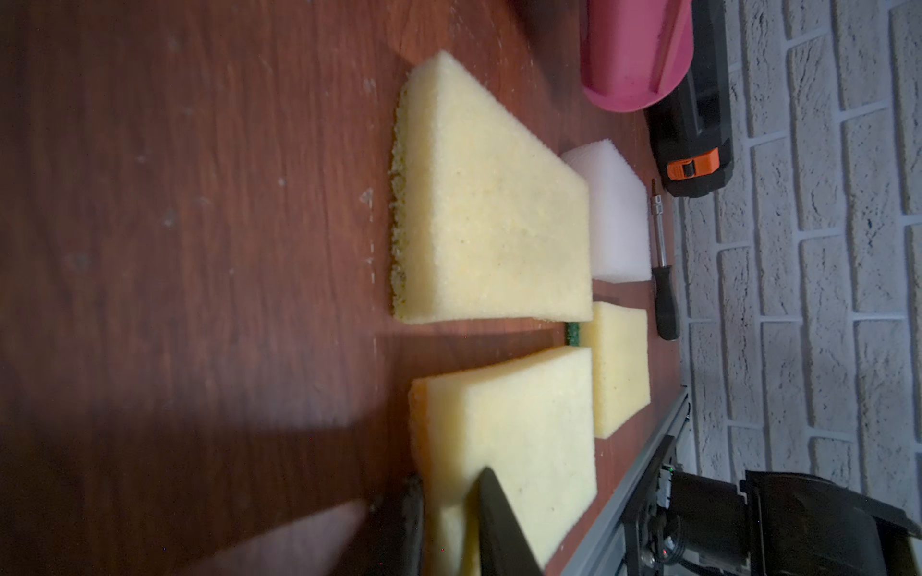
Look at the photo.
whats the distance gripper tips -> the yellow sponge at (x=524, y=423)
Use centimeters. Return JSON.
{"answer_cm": 2.8}
